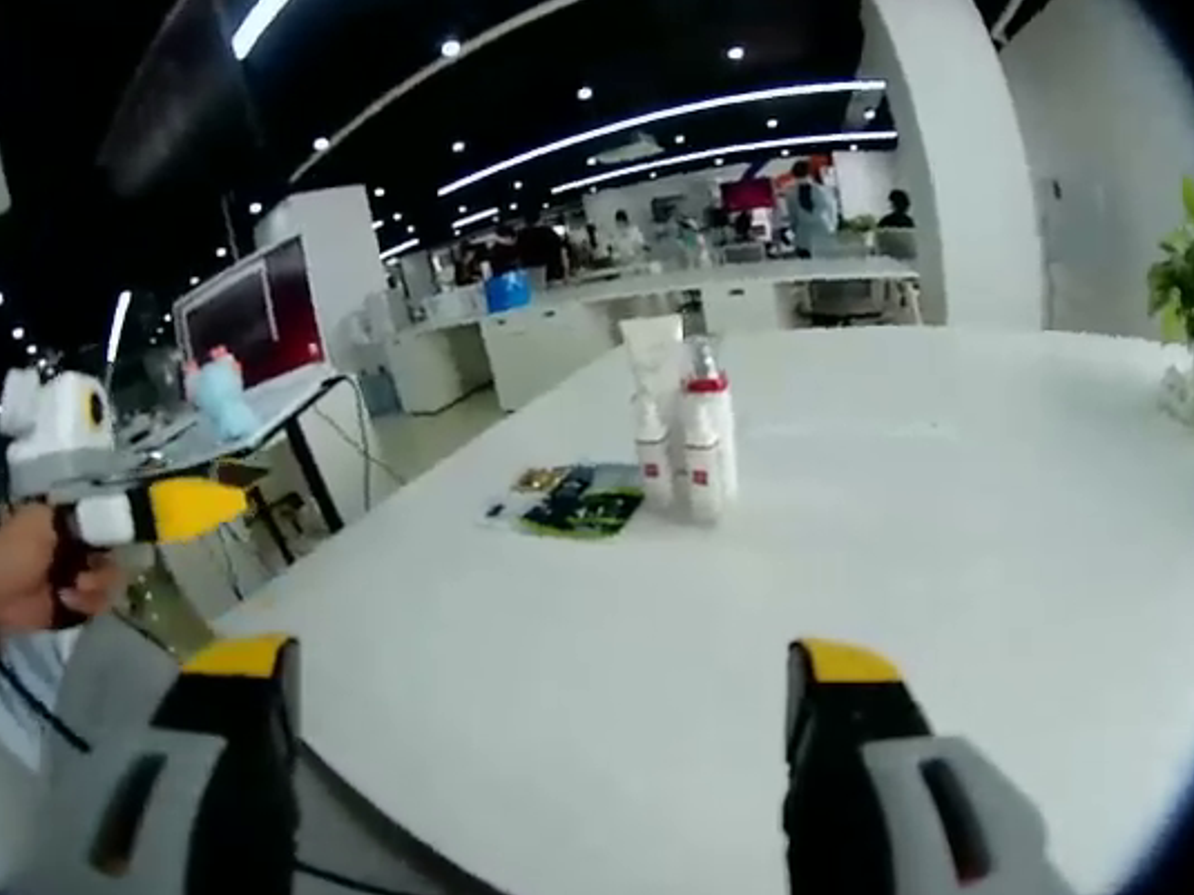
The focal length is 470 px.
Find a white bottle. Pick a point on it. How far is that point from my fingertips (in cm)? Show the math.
Where the fingertips would meet: at (575, 627), depth ≈ 12.8 cm
White bottle: at (650, 434), depth ≈ 41.8 cm
Ahead = object depth - fingertip depth = 41.8 - 12.8 = 29.0 cm
Right of the fingertips ≈ 9.3 cm
Down from the fingertips ≈ -5.8 cm
Straight-line distance = √(ahead² + right² + down²) = √(29.0² + 9.3² + (-5.8)²) = 31.0 cm
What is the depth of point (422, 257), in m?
5.106
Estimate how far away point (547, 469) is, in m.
0.610
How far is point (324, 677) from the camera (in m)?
0.326
